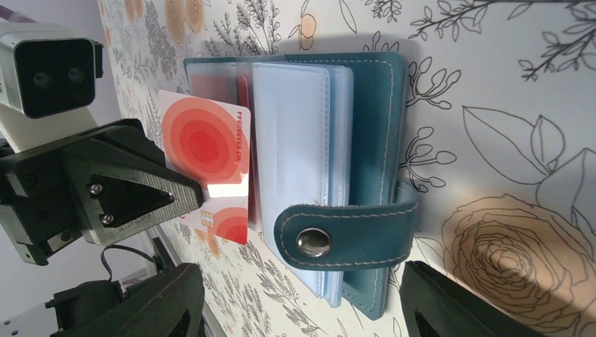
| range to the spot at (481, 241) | 86 mm |
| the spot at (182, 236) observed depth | 387 mm |
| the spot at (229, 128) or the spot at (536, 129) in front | the spot at (536, 129) |
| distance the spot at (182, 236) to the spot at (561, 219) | 388 mm |
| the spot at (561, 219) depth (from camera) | 70 mm |
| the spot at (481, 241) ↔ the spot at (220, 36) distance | 171 mm |
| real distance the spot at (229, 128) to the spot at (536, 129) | 122 mm |
